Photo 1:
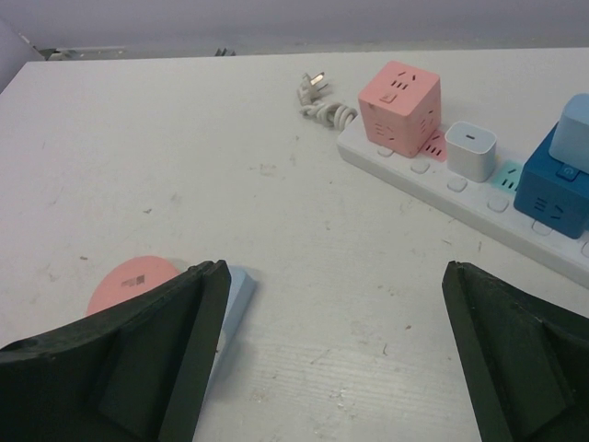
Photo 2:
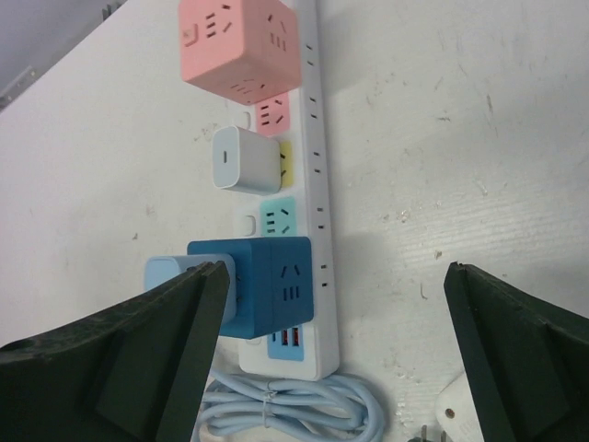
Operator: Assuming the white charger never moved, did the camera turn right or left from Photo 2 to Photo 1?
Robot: Left
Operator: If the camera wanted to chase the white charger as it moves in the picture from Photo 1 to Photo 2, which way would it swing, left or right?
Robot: Left
